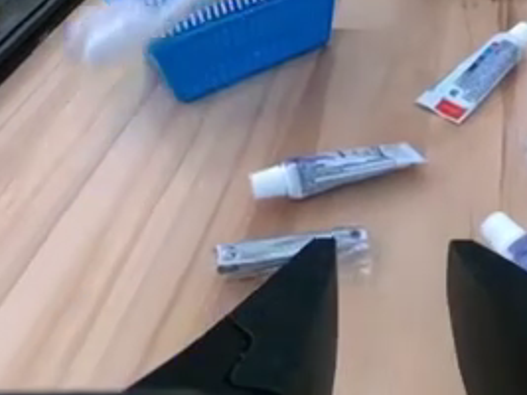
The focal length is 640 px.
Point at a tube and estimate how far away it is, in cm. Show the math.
Pixel: (302, 176)
Opposite edges: (254, 189), (413, 149)
Size in the image = √((413 − 254)² + (189 − 149)²) = 164 px
Real size ≈ 9.7 cm
Depth = focal length × real size / size in the image = 640 × 9.7 / 164 = 37.9 cm
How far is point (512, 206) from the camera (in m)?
0.356
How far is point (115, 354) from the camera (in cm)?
30.8
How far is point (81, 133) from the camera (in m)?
0.445
